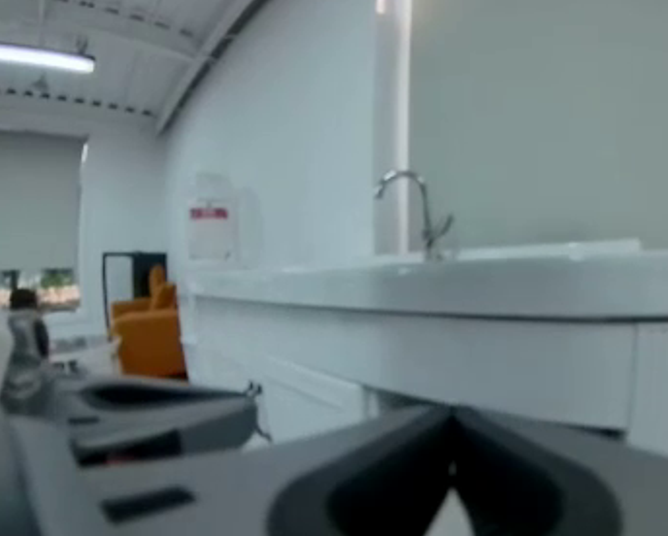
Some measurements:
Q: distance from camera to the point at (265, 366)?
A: 0.530 m
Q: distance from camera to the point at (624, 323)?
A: 0.136 m
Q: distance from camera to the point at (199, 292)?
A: 0.680 m
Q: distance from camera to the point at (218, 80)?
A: 2.272 m
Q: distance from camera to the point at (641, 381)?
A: 0.122 m
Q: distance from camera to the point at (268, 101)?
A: 1.522 m
